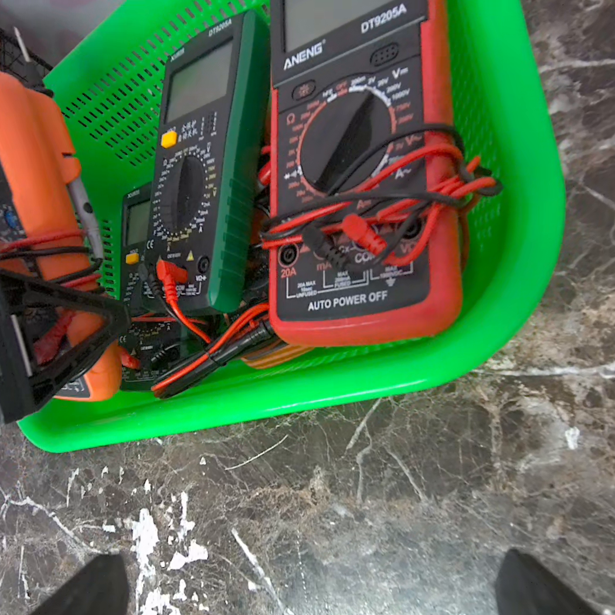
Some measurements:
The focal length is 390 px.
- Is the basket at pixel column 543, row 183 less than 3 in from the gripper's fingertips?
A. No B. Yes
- A
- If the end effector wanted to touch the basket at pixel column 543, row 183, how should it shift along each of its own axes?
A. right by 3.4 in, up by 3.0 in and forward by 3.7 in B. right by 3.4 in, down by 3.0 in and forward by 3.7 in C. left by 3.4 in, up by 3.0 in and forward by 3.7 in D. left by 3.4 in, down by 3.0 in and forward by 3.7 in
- A
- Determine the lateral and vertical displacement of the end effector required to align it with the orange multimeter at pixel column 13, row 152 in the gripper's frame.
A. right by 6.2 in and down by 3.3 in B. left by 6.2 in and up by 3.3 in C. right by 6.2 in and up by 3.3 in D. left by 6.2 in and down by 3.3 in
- B
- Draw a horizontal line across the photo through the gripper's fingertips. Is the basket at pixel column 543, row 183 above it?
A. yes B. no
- A
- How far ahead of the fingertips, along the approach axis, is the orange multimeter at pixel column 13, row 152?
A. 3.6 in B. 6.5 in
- B
